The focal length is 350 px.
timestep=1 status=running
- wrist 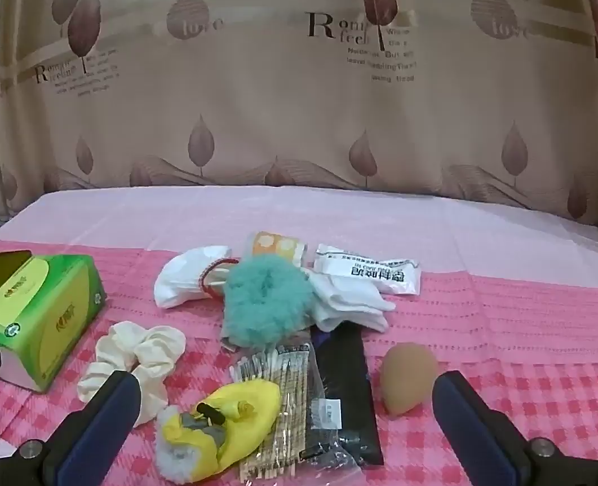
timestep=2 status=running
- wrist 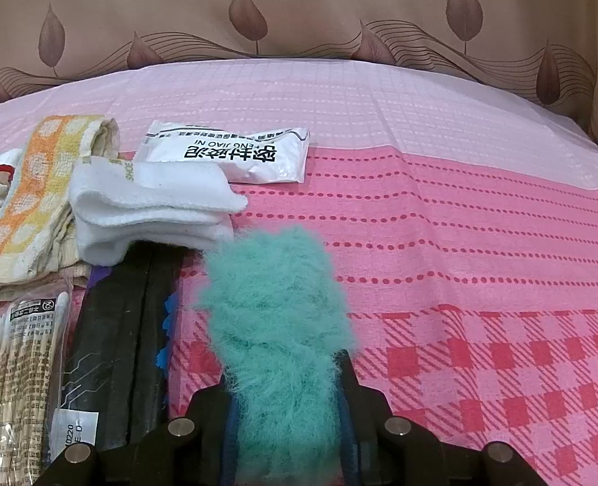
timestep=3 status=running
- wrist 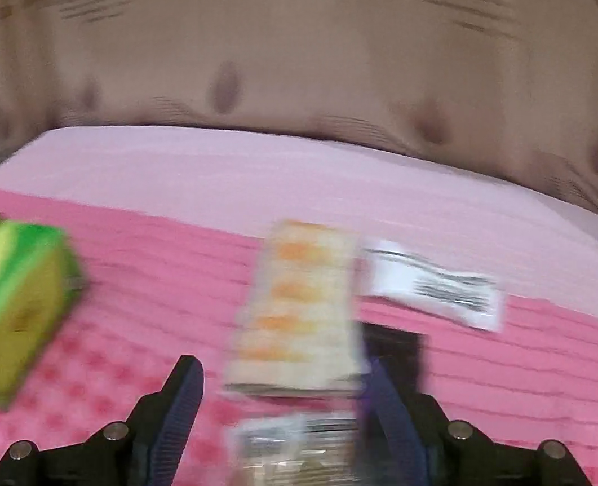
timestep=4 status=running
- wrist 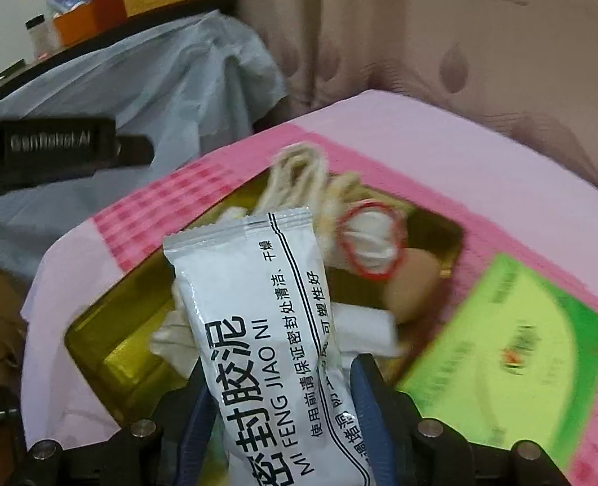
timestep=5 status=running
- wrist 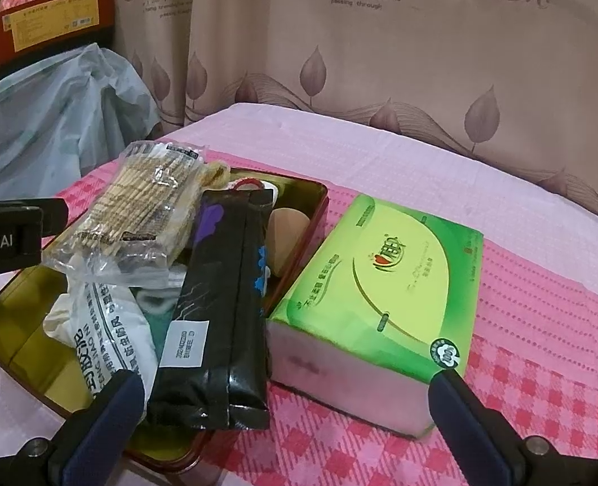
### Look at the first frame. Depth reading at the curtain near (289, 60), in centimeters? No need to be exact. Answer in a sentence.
Looking through the camera, the curtain near (289, 60) is about 48 centimetres away.

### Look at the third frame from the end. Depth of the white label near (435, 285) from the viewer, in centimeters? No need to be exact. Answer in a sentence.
The white label near (435, 285) lies at roughly 25 centimetres from the camera.

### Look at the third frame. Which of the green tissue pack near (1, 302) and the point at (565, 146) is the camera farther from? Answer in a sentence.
Of the pair the green tissue pack near (1, 302) and the point at (565, 146), the one farther out is the point at (565, 146).

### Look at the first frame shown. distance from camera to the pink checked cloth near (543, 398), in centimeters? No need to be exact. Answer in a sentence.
The pink checked cloth near (543, 398) has a depth from the camera of 21 centimetres.

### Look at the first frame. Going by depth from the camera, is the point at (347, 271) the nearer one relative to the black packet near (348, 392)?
No.

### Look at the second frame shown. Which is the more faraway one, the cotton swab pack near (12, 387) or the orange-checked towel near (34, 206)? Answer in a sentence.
For the cotton swab pack near (12, 387) versus the orange-checked towel near (34, 206), the deeper object is the orange-checked towel.

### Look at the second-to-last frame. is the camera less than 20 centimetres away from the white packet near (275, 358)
Yes.

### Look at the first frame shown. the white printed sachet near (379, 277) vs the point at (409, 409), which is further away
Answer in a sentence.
Of the white printed sachet near (379, 277) and the point at (409, 409), the more remote from the camera is the white printed sachet near (379, 277).

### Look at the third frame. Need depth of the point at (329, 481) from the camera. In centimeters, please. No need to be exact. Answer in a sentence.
In camera coordinates, the point at (329, 481) has a depth of 14 centimetres.

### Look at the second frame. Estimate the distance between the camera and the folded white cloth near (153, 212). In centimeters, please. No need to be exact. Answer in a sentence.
Seen from the camera, the folded white cloth near (153, 212) lies at a depth of 13 centimetres.

